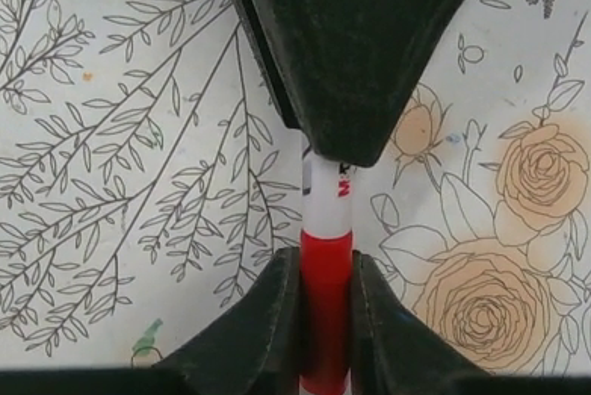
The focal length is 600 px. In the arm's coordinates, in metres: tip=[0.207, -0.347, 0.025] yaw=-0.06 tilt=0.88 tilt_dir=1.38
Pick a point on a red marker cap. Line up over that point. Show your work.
Red marker cap: at (325, 324)
Going straight down, the gripper lands at: (327, 264)
Gap right in the image ≈ -0.004 m
Gap up in the image ≈ -0.010 m
Image right, in the arm's axes = (cos(yaw), sin(yaw)) = (cos(-0.06), sin(-0.06)) = (0.998, -0.060)
Image up, in the arm's axes = (-sin(yaw), cos(yaw)) = (0.060, 0.998)
Move = gap right * image right + gap up * image up = -0.004 * (0.998, -0.060) + (-0.010) * (0.060, 0.998) = (-0.005, -0.010) m
New position = tip + move = (0.207, -0.347) + (-0.005, -0.010) = (0.202, -0.357) m
Distance to move = sqrt((-0.005)^2 + (-0.010)^2) = 0.011 m
Lined up already (within 0.02 m)? 0.011 < 0.02, so yes
